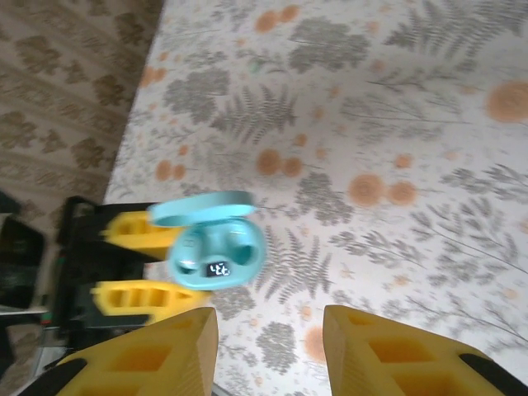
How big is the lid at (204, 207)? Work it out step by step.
Actual span ≈ 5.4 cm
Opposite edges: (151, 217), (251, 200)
Span in the image = sqrt((251 - 151)^2 + (217 - 200)^2) = 101 px
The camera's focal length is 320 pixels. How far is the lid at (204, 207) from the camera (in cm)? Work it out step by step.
Depth = focal length * actual span / span in the image = 320 * 5.4 / 101 = 17.1 cm
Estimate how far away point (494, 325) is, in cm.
30.6
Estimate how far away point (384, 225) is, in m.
0.374
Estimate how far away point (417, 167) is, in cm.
36.7
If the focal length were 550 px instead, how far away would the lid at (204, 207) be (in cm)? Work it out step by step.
Depth = focal length * actual span / span in the image = 550 * 5.4 / 101 = 29.4 cm
